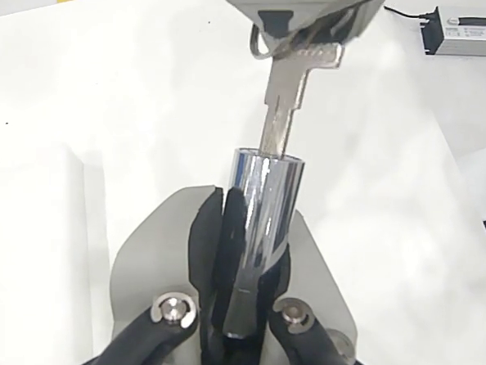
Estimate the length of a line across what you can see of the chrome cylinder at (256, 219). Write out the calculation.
Physical size ≈ 5.2 cm
Edges: (232, 337), (270, 155)
Size in the image = √((270 - 232)² + (337 - 155)²) = 186 px
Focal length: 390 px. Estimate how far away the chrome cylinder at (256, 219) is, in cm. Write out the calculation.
Depth = focal length × physical size / size in the image = 390 × 5.2 / 186 = 10.9 cm
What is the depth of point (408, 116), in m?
0.432
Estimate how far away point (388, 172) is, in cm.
41.2
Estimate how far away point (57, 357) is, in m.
0.332
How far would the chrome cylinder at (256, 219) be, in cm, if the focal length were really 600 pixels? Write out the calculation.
Depth = focal length × physical size / size in the image = 600 × 5.2 / 186 = 16.8 cm
